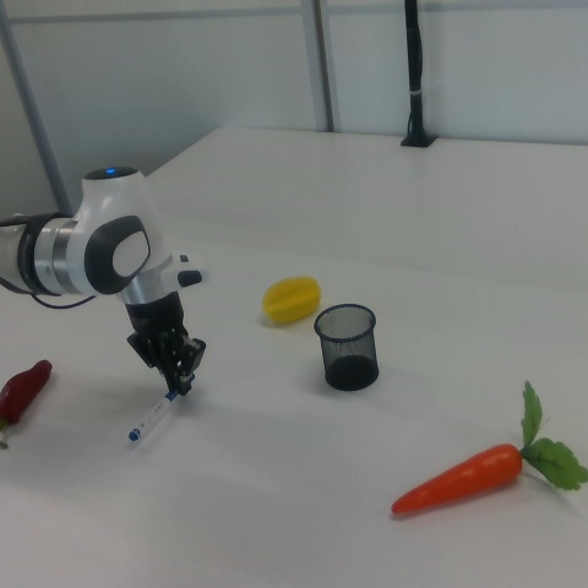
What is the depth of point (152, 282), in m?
0.995
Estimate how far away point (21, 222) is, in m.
0.926
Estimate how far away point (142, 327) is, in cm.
103.4
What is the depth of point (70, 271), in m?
0.880
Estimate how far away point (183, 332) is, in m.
1.064
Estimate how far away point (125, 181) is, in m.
0.931
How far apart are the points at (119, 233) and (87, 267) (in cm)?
5.8
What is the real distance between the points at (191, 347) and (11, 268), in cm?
26.8
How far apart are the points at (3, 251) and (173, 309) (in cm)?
24.0
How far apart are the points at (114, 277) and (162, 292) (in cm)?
12.1
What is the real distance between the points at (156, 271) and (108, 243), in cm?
11.9
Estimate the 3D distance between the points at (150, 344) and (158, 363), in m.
0.040
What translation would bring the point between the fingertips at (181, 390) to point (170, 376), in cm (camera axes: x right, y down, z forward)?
-1.4, -2.2, -1.3
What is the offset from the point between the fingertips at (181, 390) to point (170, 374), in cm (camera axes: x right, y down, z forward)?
-1.4, -2.6, -1.3
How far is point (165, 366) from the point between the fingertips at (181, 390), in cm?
4.7
